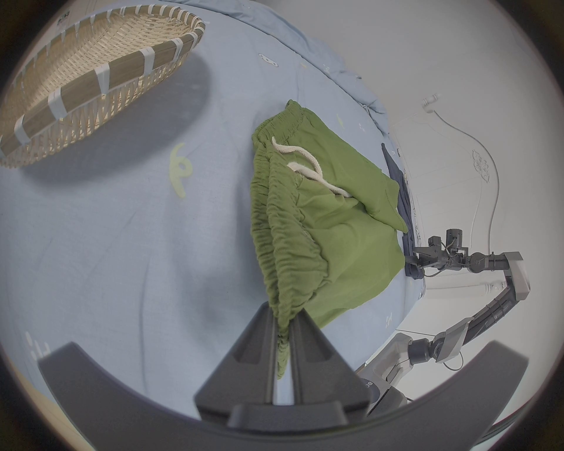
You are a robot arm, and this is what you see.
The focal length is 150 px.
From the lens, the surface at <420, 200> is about 789mm away.
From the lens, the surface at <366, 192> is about 213mm away.
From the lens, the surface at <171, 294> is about 93mm away.
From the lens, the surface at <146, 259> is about 88mm away.
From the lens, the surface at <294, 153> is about 166mm away.
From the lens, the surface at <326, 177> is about 186mm away.
